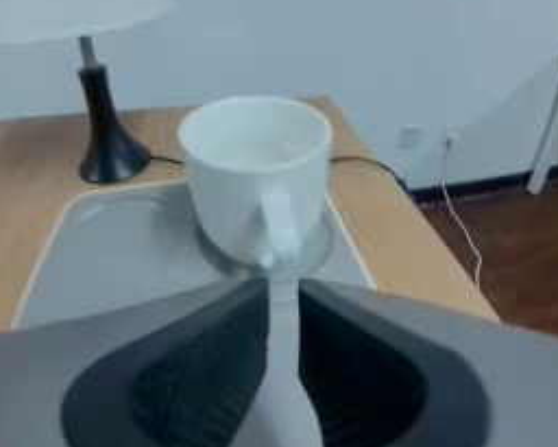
What depth would a depth sensor at the camera report for the spot at <282, 81>?
[A] 38 inches [B] 145 inches [C] 74 inches [D] 19 inches
[A]
What depth would a depth sensor at the camera report for the spot at <319, 382>?
[A] 3 inches [B] 7 inches [C] 4 inches [D] 2 inches
[C]
Camera distance of the spot at <410, 317>?
[A] 3 inches [B] 11 inches [C] 2 inches [D] 6 inches
[A]
Ranking the spot at <203, 393> and the spot at <288, 79> by distance from the camera, which comes out farther?
[A] the spot at <203, 393> [B] the spot at <288, 79>
[B]
distance from camera to the spot at <275, 62>?
[A] 22 inches [B] 36 inches
[B]
Would the spot at <493, 168> be more than 30 inches from the camera in this shot?
[A] Yes [B] No
[A]
